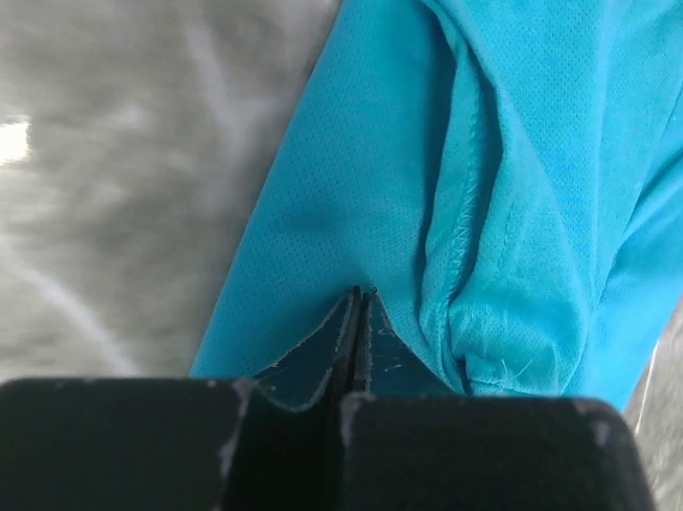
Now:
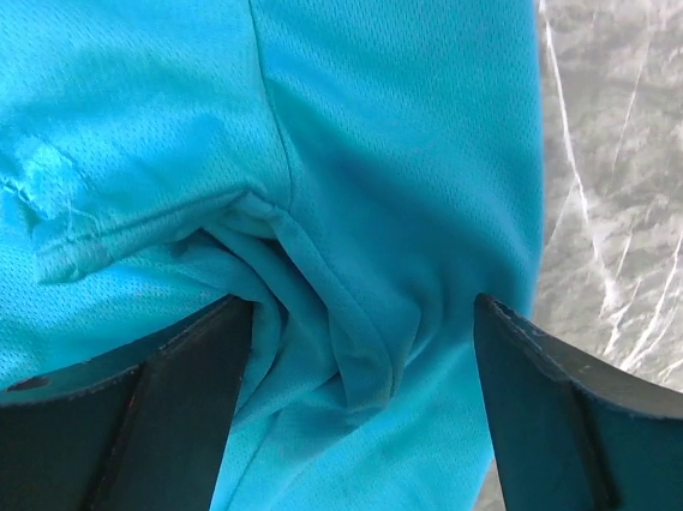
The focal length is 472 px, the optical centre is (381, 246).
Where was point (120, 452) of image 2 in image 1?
on the gripper
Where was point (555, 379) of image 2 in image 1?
on the gripper
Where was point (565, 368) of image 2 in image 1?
on the gripper
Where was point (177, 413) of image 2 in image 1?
on the gripper
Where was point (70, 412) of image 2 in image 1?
on the gripper
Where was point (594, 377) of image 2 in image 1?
on the gripper
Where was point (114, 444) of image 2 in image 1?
on the gripper
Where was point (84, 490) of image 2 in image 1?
on the gripper
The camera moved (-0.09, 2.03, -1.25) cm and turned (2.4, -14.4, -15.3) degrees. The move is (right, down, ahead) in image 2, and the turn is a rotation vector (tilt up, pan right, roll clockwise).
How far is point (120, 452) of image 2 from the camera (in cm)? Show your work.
In image 1: it moves with the camera, so can't triangulate
Estimated depth ≈ 7.5 cm
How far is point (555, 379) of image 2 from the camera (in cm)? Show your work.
In image 1: it moves with the camera, so can't triangulate
Estimated depth ≈ 8.1 cm
